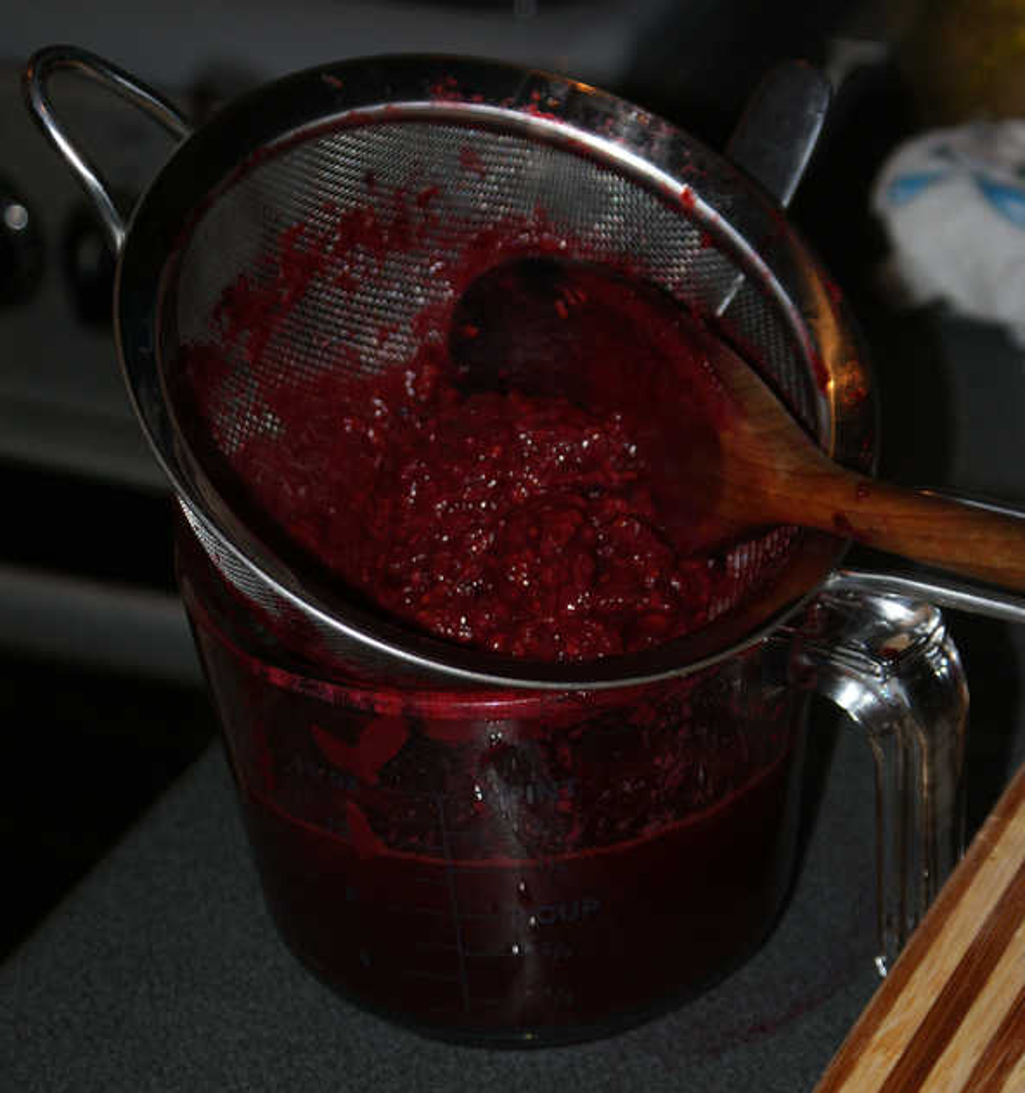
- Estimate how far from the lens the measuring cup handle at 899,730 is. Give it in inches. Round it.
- 20 in
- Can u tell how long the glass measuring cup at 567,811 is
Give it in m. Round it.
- 0.16 m
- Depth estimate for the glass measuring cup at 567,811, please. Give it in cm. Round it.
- 49 cm
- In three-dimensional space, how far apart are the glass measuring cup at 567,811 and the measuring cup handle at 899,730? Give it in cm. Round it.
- 8 cm
